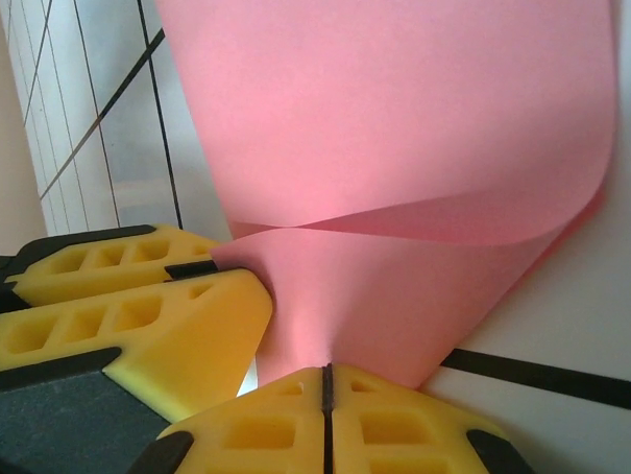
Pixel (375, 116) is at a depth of 0.074 m.
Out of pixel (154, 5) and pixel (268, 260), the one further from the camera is pixel (154, 5).
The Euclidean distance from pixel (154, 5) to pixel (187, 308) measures 0.115 m.
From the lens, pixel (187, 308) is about 0.095 m away.
